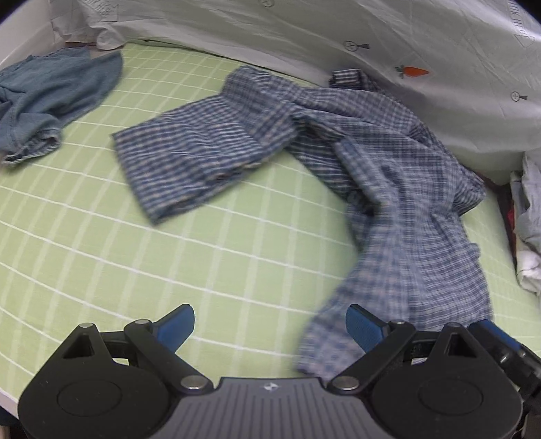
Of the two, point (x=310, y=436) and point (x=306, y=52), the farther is point (x=306, y=52).
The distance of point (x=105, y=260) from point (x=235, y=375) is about one hundred sixty-six millimetres.
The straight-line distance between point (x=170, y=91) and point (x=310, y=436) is four hundred fifty-eight millimetres.
